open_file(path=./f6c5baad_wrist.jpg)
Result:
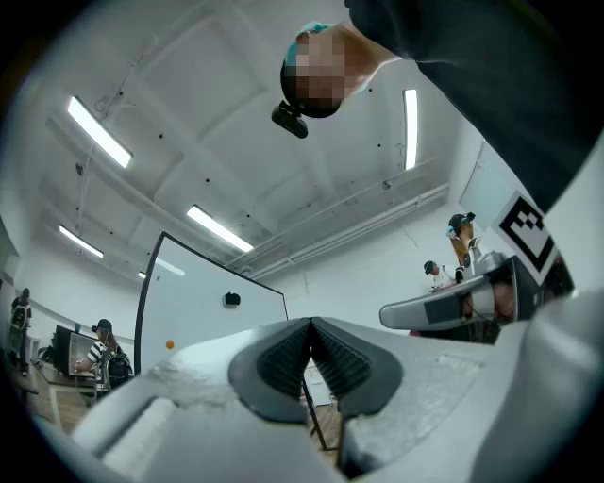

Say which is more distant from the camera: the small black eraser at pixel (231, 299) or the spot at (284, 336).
The small black eraser at pixel (231, 299), I'd say.

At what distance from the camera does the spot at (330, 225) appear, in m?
3.17 meters from the camera.

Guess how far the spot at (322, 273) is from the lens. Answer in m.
Somewhere near 3.08 meters.

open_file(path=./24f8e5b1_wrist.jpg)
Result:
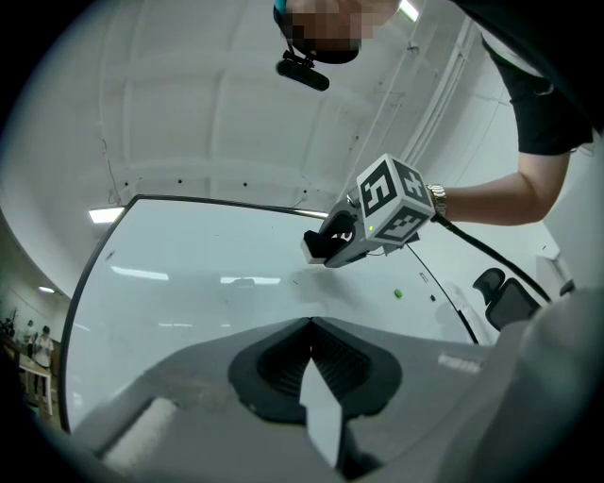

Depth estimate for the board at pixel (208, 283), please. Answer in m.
Approximately 0.20 meters.

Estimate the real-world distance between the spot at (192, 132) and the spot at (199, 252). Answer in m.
2.36 meters or so.

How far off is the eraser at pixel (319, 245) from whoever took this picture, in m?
0.25 meters, roughly.

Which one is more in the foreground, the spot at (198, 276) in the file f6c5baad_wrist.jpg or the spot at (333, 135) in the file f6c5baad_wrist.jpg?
the spot at (198, 276) in the file f6c5baad_wrist.jpg

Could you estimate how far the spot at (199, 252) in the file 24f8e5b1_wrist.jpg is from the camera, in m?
The camera is 0.24 meters from the spot at (199, 252) in the file 24f8e5b1_wrist.jpg.

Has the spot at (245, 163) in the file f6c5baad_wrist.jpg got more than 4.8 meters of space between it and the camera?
no

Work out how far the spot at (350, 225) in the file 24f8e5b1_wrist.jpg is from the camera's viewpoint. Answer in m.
Around 0.27 meters.

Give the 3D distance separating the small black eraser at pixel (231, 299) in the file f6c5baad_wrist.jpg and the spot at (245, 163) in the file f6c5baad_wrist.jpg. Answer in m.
The distance is about 2.23 meters.

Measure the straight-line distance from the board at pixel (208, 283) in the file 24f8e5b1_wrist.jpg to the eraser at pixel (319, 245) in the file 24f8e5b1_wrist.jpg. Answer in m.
Around 0.20 meters, point to point.

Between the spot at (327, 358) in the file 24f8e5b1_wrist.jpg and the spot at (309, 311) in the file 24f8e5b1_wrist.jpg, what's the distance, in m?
Approximately 0.17 meters.

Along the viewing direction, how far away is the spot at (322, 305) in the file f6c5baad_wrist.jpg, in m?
Looks like 2.75 meters.

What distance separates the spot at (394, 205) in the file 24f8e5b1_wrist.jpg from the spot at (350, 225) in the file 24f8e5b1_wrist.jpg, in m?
Estimated: 0.15 meters.

